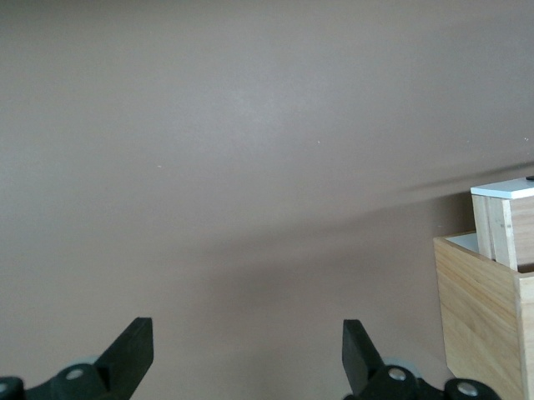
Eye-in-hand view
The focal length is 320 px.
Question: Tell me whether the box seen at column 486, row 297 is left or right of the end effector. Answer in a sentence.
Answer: For alignment with the box seen at column 486, row 297, the direction of travel is right.

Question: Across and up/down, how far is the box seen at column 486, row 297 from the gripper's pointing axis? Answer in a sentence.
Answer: The sideways and vertical offset from the gripper's axis to the box seen at column 486, row 297 is 325mm right and 101mm down.

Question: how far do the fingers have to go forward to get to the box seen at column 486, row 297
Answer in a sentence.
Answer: In the gripper's forward direction, the gap from the tips to the box seen at column 486, row 297 measures 293mm.

